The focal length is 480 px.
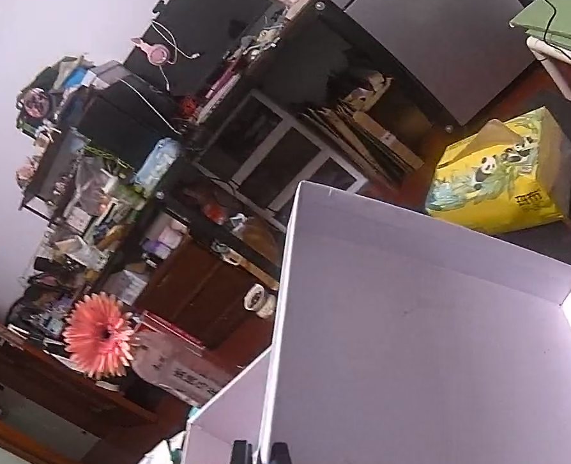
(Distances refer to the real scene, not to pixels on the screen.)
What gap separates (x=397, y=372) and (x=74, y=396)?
9.927 ft

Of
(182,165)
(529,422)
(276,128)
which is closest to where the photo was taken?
(529,422)

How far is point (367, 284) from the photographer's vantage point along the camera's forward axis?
23.6cm

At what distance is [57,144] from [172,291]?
92.7 cm

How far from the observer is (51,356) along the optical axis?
7.182ft

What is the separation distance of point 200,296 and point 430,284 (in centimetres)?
203.0

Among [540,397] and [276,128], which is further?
[276,128]

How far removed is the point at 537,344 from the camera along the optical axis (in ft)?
0.717

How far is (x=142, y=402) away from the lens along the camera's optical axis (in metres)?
2.532

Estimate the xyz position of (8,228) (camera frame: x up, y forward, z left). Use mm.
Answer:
(93, 2405, 1570)

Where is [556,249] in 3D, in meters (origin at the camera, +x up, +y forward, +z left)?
(-0.003, 0.364, -0.234)

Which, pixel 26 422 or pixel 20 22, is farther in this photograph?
pixel 26 422

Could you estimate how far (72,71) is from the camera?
1.843 metres

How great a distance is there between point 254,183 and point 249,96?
0.408 meters

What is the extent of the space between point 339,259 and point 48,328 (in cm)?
254.0

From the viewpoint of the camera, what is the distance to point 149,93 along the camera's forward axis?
1.966m

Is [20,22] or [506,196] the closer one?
[506,196]

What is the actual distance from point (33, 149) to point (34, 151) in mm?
12

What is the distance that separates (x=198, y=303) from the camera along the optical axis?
2216 mm

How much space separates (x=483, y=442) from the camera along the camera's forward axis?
0.165 meters

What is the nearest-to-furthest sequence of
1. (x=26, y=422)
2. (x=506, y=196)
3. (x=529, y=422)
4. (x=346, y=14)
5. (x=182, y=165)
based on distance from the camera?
(x=529, y=422) → (x=506, y=196) → (x=346, y=14) → (x=182, y=165) → (x=26, y=422)

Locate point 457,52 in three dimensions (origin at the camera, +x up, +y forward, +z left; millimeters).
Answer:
(655, 1516, -596)

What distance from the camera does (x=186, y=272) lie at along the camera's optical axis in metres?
2.132
